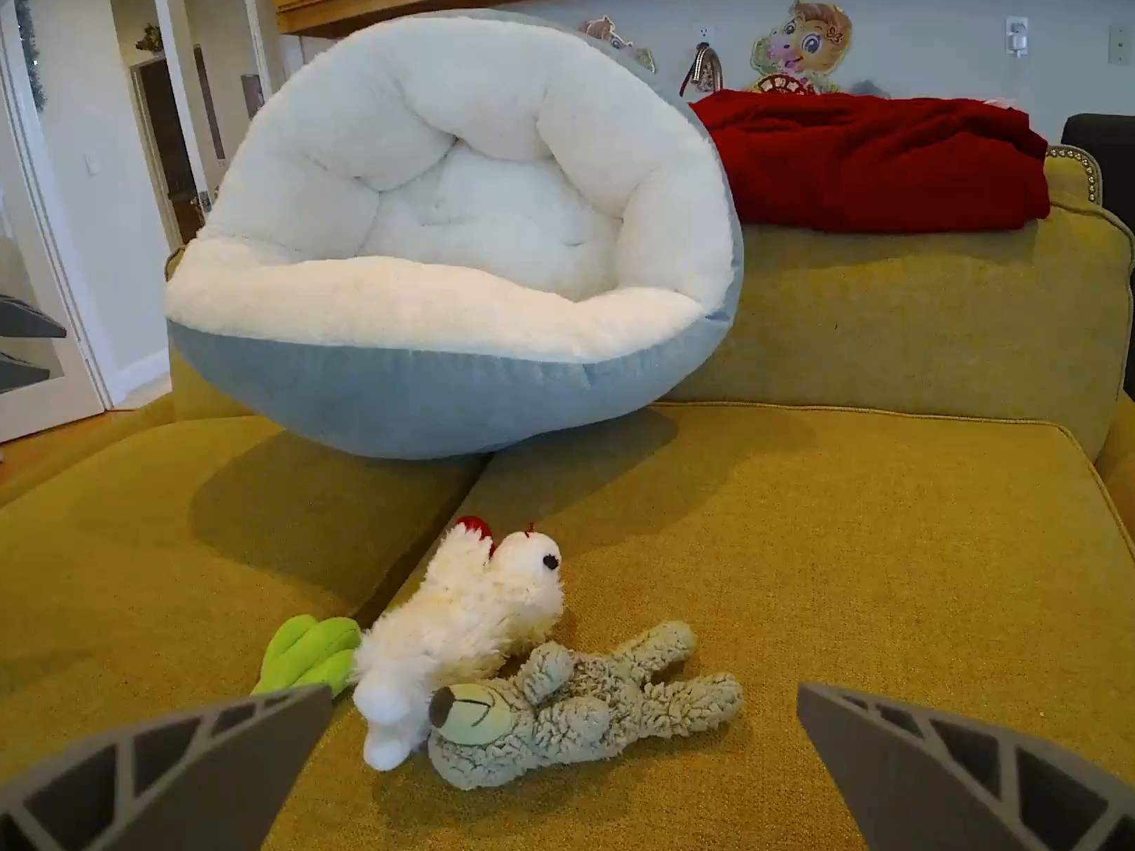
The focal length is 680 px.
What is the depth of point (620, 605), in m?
0.430
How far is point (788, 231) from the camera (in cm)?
71.7
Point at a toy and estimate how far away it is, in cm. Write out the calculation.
Location: (573, 706)
Edges: (566, 648), (594, 760)
Size in the image = sqrt((594 - 566)**2 + (760 - 648)**2) = 115 px
Physical size ~ 5.4 cm
Distance from the camera = focal length * physical size / size in the image = 680 * 5.4 / 115 = 31.9 cm
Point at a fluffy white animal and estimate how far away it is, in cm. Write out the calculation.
Location: (486, 605)
Edges: (363, 751), (538, 533)
Size in the image = sqrt((538 - 363)**2 + (751 - 533)**2) = 280 px
Physical size ~ 15.8 cm
Distance from the camera = focal length * physical size / size in the image = 680 * 15.8 / 280 = 38.4 cm
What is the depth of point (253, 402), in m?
0.539
